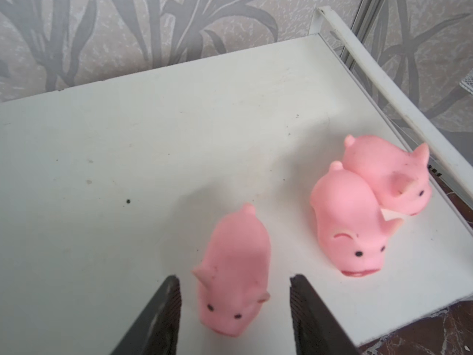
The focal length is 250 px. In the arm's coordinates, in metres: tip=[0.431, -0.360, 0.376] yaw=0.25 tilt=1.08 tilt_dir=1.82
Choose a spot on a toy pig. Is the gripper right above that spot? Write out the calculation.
Toy pig: at (355, 232)
Where the gripper would land: (233, 291)
Offset right in the picture ≈ 0.053 m
Offset up in the picture ≈ 0.021 m
Picture right, in the arm's axes = (cos(yaw), sin(yaw)) = (cos(0.25), sin(0.25)) = (0.969, 0.247)
Picture up, in the arm's axes = (-sin(yaw), cos(yaw)) = (-0.247, 0.969)
Move = offset right × picture right + offset up × picture up = 0.053 × (0.969, 0.247) + 0.021 × (-0.247, 0.969) = (0.046, 0.033) m
Goal = tip + move = (0.431, -0.360) + (0.046, 0.033) = (0.477, -0.327) m
Distance to move = √(0.046² + 0.033²) = 0.057 m
Lined up (within 0.02 m)? 0.057 ≥ 0.02, so no
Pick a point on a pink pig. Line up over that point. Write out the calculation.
Pink pig: at (391, 168)
Where the gripper would land: (233, 291)
Offset right in the picture ≈ 0.080 m
Offset up in the picture ≈ 0.051 m
Picture right, in the arm's axes = (cos(yaw), sin(yaw)) = (cos(0.25), sin(0.25)) = (0.969, 0.247)
Picture up, in the arm's axes = (-sin(yaw), cos(yaw)) = (-0.247, 0.969)
Move = offset right × picture right + offset up × picture up = 0.080 × (0.969, 0.247) + 0.051 × (-0.247, 0.969) = (0.065, 0.069) m
Goal = tip + move = (0.431, -0.360) + (0.065, 0.069) = (0.496, -0.291) m
Distance to move = √(0.065² + 0.069²) = 0.095 m
Lined up before moving (within 0.02 m)? 0.095 ≥ 0.02, so no
